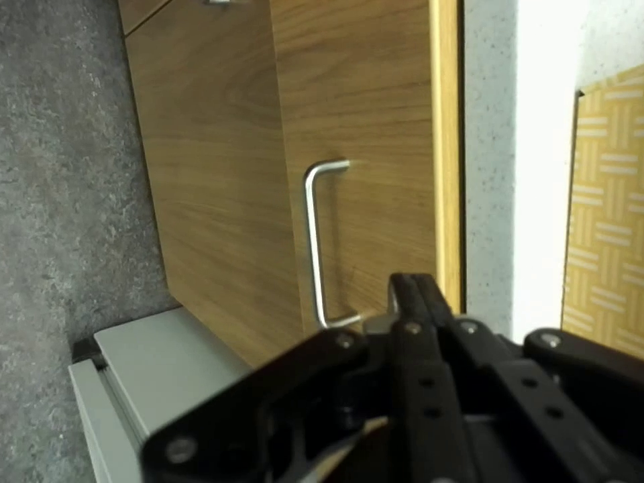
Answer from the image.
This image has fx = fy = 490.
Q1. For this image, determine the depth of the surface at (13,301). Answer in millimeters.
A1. 863 mm

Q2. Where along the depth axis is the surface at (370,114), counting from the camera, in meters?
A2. 0.268 m

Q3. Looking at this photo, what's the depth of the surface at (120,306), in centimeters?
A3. 96.1 cm

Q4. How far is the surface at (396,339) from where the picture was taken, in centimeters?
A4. 12.2 cm

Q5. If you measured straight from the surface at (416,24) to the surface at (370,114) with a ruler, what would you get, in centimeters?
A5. 5.4 cm

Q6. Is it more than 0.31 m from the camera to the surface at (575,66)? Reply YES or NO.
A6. NO

